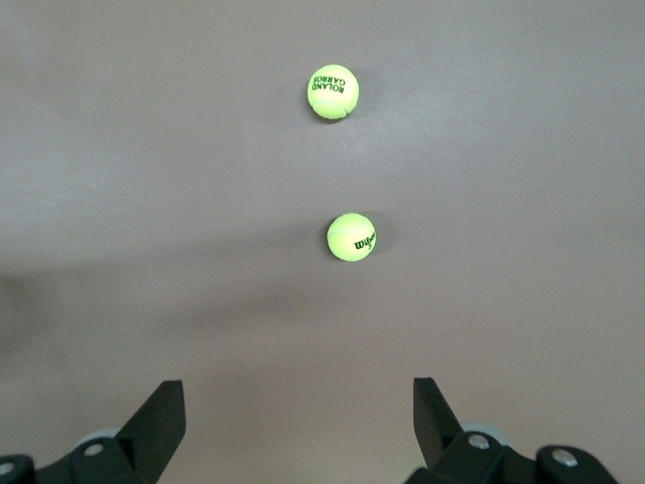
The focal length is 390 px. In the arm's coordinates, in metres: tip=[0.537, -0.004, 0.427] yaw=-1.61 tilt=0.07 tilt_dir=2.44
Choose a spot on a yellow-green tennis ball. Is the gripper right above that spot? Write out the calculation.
Yellow-green tennis ball: pixel (333, 90)
Spot straight below the gripper: (326, 238)
Gap right in the image ≈ 0.012 m
Gap up in the image ≈ 0.194 m
Image right, in the arm's axes = (cos(yaw), sin(yaw)) = (cos(-1.61), sin(-1.61)) = (-0.039, -0.999)
Image up, in the arm's axes = (-sin(yaw), cos(yaw)) = (0.999, -0.039)
Move = gap right × image right + gap up × image up = 0.012 × (-0.039, -0.999) + 0.194 × (0.999, -0.039) = (0.193, -0.020) m
Target = tip + move = (0.537, -0.004) + (0.193, -0.020) = (0.730, -0.024) m
Length of the move = √(0.193² + (-0.020)²) = 0.194 m
Lined up (within 0.02 m)? 0.194 ≥ 0.02, so no
